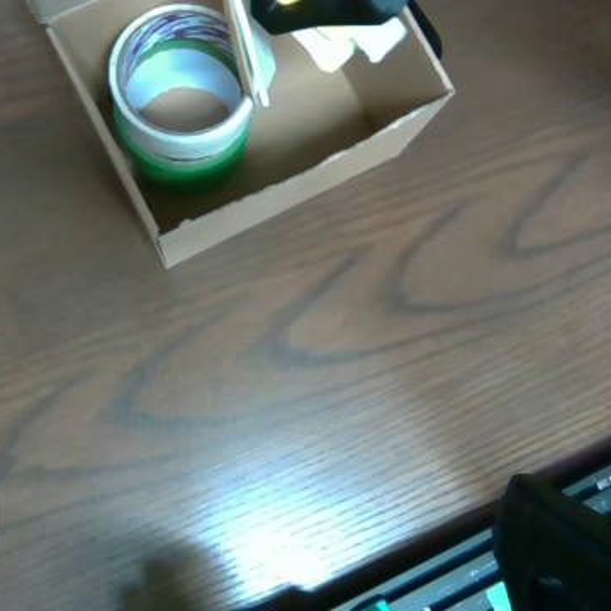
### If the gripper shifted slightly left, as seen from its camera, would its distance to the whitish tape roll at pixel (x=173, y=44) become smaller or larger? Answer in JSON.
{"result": "smaller"}

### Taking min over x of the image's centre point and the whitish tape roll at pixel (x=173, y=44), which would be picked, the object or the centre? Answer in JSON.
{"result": "the object"}

